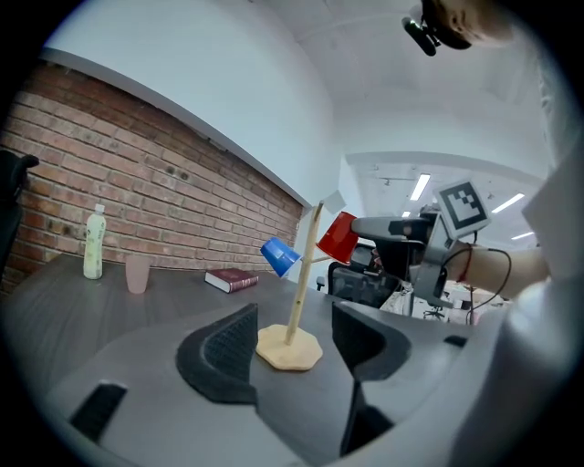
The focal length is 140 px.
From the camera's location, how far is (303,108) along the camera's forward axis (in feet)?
3.282

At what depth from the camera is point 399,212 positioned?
14.976 feet

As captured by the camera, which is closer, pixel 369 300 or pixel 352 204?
pixel 369 300

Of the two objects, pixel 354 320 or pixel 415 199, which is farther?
pixel 415 199

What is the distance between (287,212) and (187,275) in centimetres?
91.9

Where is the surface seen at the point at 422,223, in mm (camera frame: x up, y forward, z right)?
(12, 142, 167)

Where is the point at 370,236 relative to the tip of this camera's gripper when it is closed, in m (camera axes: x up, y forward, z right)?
(0.048, 0.069, 0.098)

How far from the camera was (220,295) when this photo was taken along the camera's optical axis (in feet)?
1.505

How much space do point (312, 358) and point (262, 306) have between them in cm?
28.5

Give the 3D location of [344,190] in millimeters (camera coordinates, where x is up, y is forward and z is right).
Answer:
(474, 1432, 556)

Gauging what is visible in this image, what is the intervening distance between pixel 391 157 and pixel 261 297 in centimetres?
179.2

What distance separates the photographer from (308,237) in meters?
0.299

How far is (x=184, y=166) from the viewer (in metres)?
0.523

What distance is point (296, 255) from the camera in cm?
28.2

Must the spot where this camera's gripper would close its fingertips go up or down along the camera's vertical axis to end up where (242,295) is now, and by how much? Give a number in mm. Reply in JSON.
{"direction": "down", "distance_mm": 202}

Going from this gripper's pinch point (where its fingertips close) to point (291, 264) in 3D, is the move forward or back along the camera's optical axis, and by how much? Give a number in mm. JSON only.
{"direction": "forward", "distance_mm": 158}

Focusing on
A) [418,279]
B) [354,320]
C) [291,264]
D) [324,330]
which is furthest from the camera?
[324,330]

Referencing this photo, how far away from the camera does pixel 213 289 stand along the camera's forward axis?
0.489m

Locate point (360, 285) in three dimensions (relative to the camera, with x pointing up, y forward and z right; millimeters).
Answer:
(-356, 855, 457)

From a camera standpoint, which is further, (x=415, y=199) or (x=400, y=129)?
(x=415, y=199)

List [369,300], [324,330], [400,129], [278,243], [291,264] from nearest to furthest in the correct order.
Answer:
1. [291,264]
2. [278,243]
3. [324,330]
4. [369,300]
5. [400,129]

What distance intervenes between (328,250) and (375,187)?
4185mm

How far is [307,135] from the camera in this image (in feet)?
3.644

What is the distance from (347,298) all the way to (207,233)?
3.358 ft

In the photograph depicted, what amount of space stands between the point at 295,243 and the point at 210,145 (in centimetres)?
108.2

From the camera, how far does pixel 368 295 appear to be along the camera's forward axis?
871 mm

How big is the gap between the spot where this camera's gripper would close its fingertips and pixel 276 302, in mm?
491
